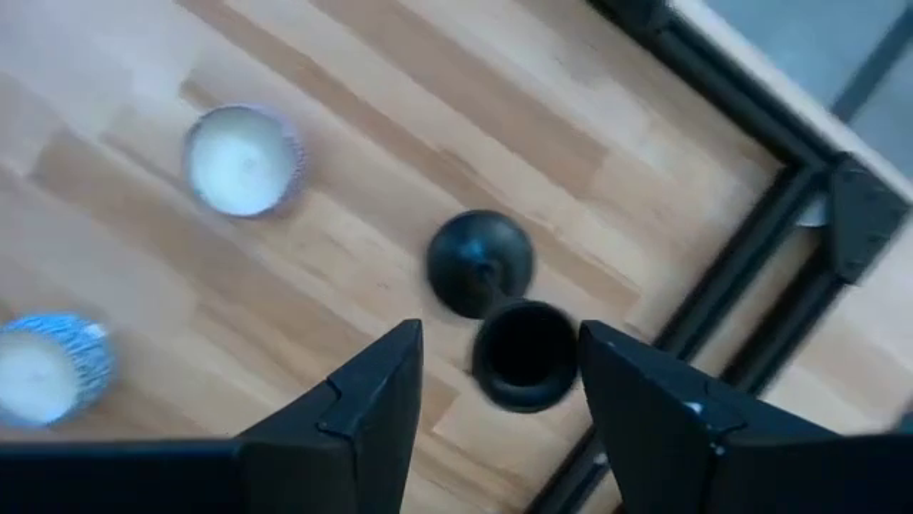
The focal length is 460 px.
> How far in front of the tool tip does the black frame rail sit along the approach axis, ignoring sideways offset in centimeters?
19.3 centimeters.
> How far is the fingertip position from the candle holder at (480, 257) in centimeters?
17.5 centimeters.
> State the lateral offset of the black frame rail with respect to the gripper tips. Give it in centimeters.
21.4 centimeters right.
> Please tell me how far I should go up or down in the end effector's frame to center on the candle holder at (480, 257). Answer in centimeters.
4.5 centimeters down.
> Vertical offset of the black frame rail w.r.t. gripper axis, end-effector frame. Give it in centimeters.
0.4 centimeters up.
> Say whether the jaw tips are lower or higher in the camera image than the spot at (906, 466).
Higher.
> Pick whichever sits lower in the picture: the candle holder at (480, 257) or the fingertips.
The fingertips.
